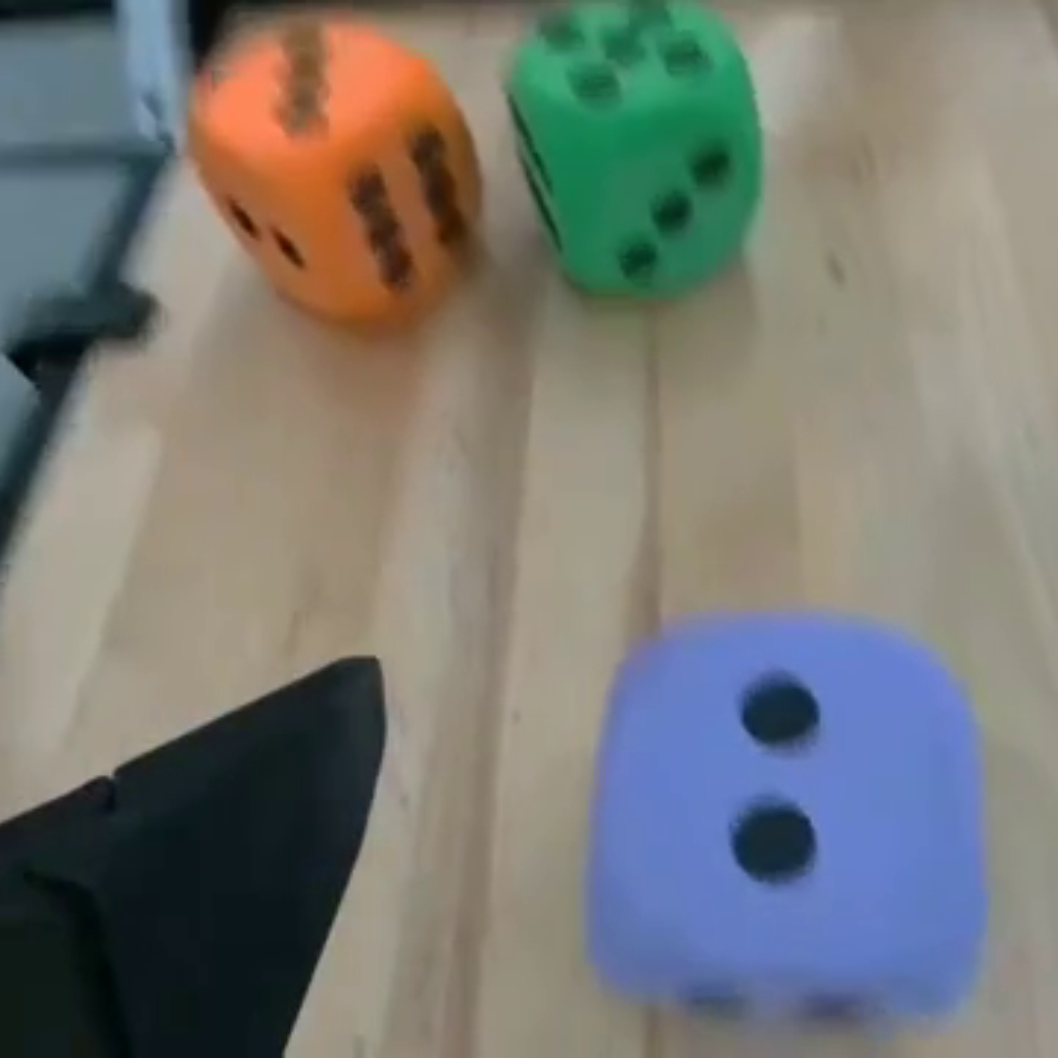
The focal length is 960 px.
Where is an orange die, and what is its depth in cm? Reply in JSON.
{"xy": [333, 168], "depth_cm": 31.9}
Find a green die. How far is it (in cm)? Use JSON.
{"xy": [633, 107], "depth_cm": 31.1}
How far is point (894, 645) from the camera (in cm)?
21.0
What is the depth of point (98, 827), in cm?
6.7
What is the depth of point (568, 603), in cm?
30.8
